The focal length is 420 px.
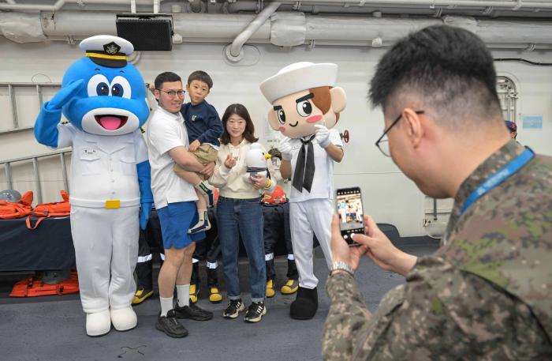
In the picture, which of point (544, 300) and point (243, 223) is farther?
point (243, 223)

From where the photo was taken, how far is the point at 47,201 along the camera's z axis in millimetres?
4660

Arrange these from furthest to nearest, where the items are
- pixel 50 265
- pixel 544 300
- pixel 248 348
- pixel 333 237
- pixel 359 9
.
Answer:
pixel 359 9 > pixel 50 265 > pixel 248 348 > pixel 333 237 > pixel 544 300

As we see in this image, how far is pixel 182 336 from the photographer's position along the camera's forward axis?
284cm

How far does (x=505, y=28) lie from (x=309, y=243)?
3754 millimetres

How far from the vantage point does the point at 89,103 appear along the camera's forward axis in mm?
2715

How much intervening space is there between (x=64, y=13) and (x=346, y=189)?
391cm

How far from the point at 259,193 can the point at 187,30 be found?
86.7 inches

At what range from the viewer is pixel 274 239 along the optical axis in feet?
12.8

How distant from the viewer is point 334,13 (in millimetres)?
4891

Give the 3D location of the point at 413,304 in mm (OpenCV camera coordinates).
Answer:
(241, 217, 732)

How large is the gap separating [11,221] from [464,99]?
383 cm

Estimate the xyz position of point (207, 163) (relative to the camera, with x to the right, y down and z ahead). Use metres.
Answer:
(-0.48, -0.12, 2.92)

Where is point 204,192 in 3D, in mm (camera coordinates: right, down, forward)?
(-520, 86, 3045)

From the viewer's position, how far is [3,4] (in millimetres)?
3947

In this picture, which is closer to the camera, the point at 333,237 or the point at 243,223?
the point at 333,237

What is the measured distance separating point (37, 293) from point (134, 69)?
2253 mm

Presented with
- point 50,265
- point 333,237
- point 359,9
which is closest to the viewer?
point 333,237

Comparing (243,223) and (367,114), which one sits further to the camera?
(367,114)

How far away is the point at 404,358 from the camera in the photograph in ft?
2.45

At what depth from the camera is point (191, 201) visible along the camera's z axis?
115 inches

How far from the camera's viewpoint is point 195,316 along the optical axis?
3131 mm

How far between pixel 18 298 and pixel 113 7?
304cm
